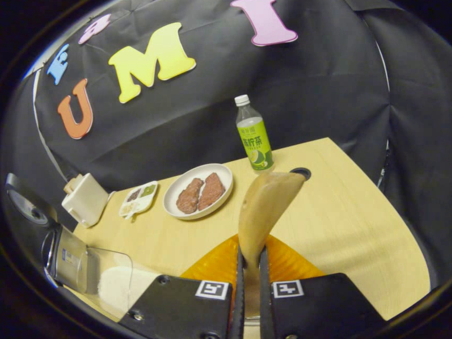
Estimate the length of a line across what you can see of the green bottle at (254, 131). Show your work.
Actual size ≈ 5.7 cm
Edges: (240, 136), (265, 129)
Size in the image = √((265 - 240)² + (136 - 129)²) = 26 px
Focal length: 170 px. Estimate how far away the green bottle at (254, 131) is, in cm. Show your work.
Distance from the camera = focal length × actual size / size in the image = 170 × 5.7 / 26 = 37.3 cm
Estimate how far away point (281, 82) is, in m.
0.514
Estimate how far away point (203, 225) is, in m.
0.336
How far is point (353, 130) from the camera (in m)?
0.592
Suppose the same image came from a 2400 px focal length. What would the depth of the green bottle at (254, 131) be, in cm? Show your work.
Distance from the camera = focal length × actual size / size in the image = 2400 × 5.7 / 26 = 526.2 cm
